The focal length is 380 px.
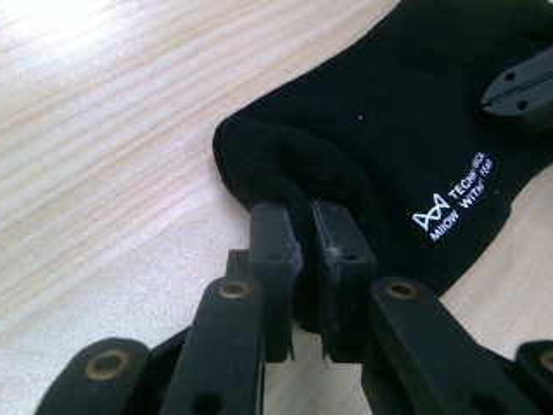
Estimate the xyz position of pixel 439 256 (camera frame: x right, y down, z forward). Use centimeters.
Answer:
(4.3, 1.3, 10.0)

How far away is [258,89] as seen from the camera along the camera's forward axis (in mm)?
139

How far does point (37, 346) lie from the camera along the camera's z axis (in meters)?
0.09

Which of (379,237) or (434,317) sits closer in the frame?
(434,317)

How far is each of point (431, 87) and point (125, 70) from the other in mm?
110

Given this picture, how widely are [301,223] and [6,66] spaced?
115mm

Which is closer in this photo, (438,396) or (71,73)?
(438,396)

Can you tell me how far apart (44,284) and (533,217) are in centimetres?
16.4

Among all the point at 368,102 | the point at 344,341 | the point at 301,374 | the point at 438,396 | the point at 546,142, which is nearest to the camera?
the point at 438,396

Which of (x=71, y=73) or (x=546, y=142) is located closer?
(x=71, y=73)

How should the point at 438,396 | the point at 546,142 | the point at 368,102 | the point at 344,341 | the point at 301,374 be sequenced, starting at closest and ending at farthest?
the point at 438,396 < the point at 344,341 < the point at 301,374 < the point at 368,102 < the point at 546,142

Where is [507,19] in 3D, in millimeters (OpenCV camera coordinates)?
(102, -83, 169)

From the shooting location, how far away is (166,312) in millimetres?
103

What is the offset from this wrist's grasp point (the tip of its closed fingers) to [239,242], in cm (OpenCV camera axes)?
(-1.6, 0.3, 0.1)

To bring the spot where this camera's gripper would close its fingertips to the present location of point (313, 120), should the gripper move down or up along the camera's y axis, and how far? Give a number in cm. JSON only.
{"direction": "up", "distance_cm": 3.4}

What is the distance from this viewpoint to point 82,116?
0.12 meters

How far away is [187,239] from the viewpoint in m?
0.11

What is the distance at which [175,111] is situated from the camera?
129 mm

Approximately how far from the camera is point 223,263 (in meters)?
0.11

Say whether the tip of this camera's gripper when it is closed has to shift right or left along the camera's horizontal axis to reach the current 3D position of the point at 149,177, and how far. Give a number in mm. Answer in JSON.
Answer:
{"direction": "left", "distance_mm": 45}

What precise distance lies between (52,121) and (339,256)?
4.05 inches

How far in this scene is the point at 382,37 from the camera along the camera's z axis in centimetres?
15.3

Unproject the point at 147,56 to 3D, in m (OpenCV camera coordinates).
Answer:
(-0.047, -0.056, 0.135)

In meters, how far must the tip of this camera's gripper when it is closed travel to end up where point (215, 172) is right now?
0.03

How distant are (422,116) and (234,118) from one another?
6.2 cm

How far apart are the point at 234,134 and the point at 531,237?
112 millimetres

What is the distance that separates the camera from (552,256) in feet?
0.44
